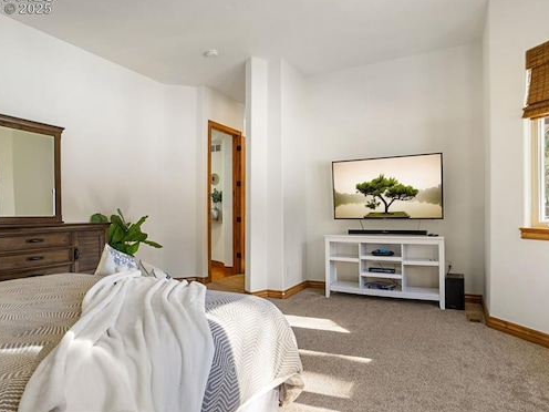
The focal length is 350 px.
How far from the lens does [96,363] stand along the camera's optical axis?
0.85 meters

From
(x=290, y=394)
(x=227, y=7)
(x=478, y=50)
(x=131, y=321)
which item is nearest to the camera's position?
(x=131, y=321)

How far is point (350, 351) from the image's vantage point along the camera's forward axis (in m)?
2.47

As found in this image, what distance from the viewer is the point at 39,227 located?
3075mm

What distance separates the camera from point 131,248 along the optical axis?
3824mm

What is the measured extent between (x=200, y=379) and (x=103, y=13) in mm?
3419

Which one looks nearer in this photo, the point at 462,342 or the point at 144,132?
the point at 462,342

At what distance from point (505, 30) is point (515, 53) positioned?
0.23 meters

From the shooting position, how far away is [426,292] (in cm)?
377

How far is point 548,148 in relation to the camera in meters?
2.78

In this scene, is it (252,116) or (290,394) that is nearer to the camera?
(290,394)

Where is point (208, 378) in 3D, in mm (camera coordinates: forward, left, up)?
(1102, 212, -553)

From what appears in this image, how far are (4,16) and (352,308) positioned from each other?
14.3ft

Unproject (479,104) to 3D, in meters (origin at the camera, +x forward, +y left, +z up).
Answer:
(3.87, -2.26, 1.11)

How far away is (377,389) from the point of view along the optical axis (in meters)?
1.93

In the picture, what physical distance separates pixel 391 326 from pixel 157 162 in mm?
3601

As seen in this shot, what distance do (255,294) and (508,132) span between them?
9.78ft

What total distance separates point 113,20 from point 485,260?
4391 mm

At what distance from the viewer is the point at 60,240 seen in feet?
10.5

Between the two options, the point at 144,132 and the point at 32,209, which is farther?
the point at 144,132

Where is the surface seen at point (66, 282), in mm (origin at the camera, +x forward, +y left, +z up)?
(1872, 1133, -421)

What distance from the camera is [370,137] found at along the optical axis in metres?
4.45

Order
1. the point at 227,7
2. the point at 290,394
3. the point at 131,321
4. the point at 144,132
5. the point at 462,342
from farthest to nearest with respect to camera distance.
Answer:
1. the point at 144,132
2. the point at 227,7
3. the point at 462,342
4. the point at 290,394
5. the point at 131,321
